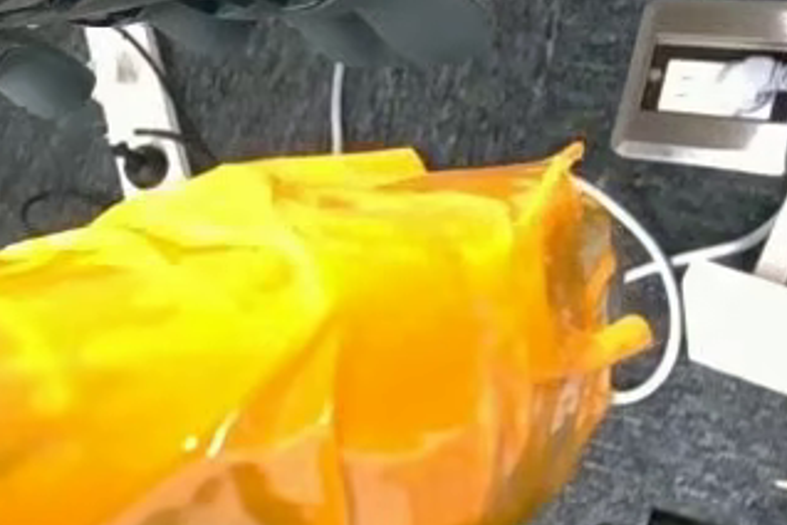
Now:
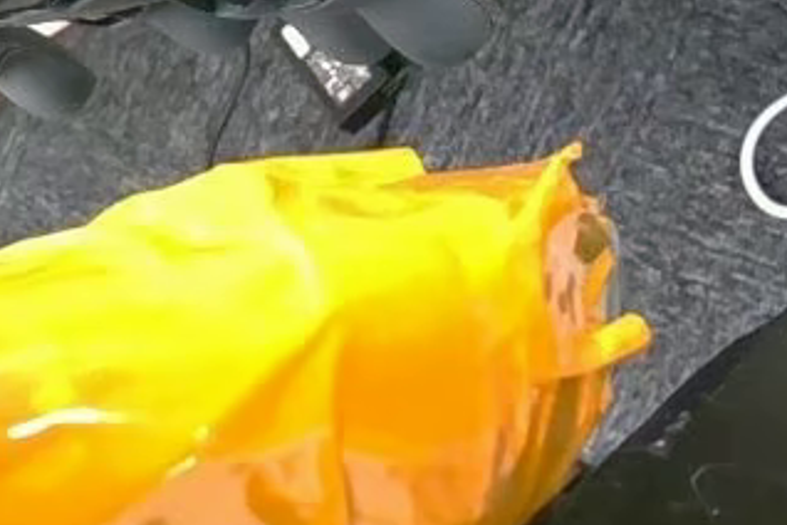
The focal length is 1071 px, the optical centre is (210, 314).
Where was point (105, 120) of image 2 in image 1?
out of view
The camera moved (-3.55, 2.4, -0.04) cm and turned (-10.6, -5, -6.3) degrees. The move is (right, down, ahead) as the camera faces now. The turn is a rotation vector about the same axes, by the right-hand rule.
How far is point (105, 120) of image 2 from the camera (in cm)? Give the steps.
Same point in image 1: out of view, so can't triangulate
Depth by eye ≈ 92.9 cm
